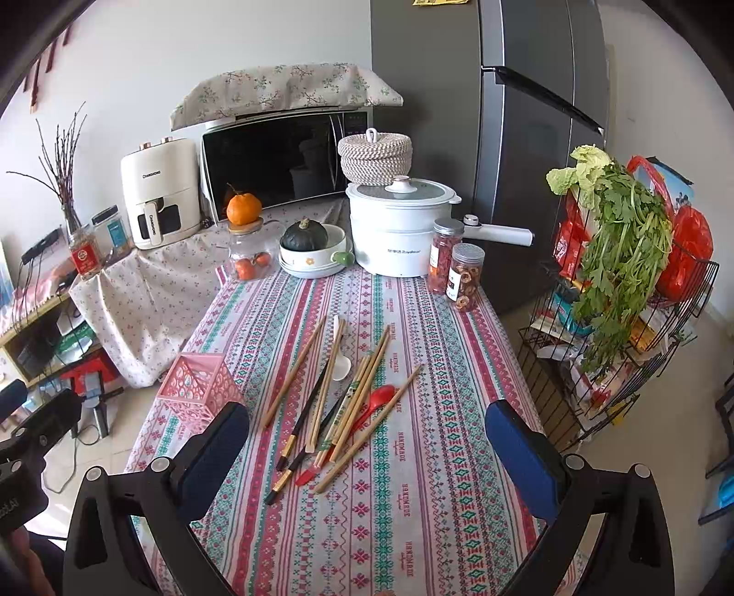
Q: When you look at this picture and think about how far things are from the camera, which would you say is nearer, the surface at (439, 111) or the surface at (307, 386)?
(1) the surface at (439, 111) (2) the surface at (307, 386)
A: 2
Q: When you look at this picture and think about how far things are from the camera, which would you say is nearer, the surface at (284, 446) or the surface at (508, 381)?
(1) the surface at (284, 446) (2) the surface at (508, 381)
A: 1
Q: When you look at this picture and think about how far things are from the camera, which would you say is nearer, the surface at (576, 222) or the surface at (196, 260)?
(1) the surface at (196, 260) (2) the surface at (576, 222)
A: 2
Q: More than 14 inches between the camera and the surface at (507, 159)?
(1) Yes (2) No
A: 1
Q: How far is it from the surface at (284, 446) over to the surface at (507, 159)?
(1) 51 inches (2) 88 inches (3) 29 inches (4) 17 inches
A: 3
Q: distance from the surface at (439, 111) to the surface at (196, 260)?
(1) 16 inches (2) 8 inches (3) 4 inches (4) 31 inches
A: 4
